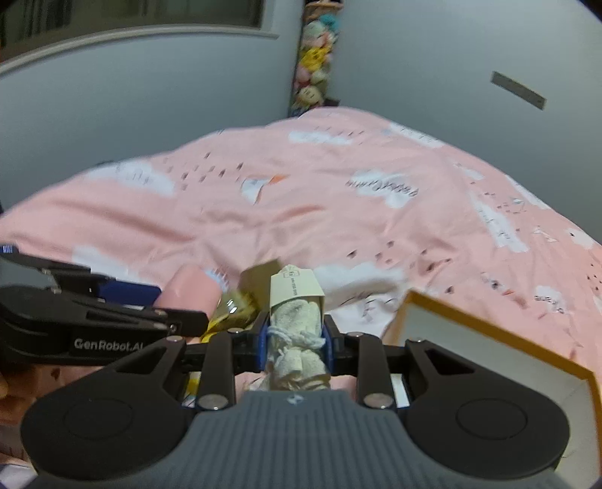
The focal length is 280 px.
How far back is the spot at pixel (449, 142) relative to the cream paper sleeve seen at (295, 288), as seen by the camera? Roughly is fine.
1.6 m.
From where this photo was taken, how far away is the spot at pixel (270, 65)? Roughly is fine.
1.7 m.
How far back from the lens is the spot at pixel (461, 194)? Roughly is fine.
0.6 m.
I want to know how far the spot at pixel (177, 148) is from the camera. Roughly is fine.
1.5 m.
Estimate the distance that separates the spot at pixel (243, 90) and the cream paper sleeve seen at (295, 288). Roughly is fine.
1.9 m.
What is the distance between the spot at pixel (177, 148) and the rolled cream towel seen at (297, 339), measured point to point? Roughly is fine.
1.6 m.
How much depth separates the spot at pixel (167, 405) from the spot at pixel (331, 96)? Roughly is fine.
2.0 m.
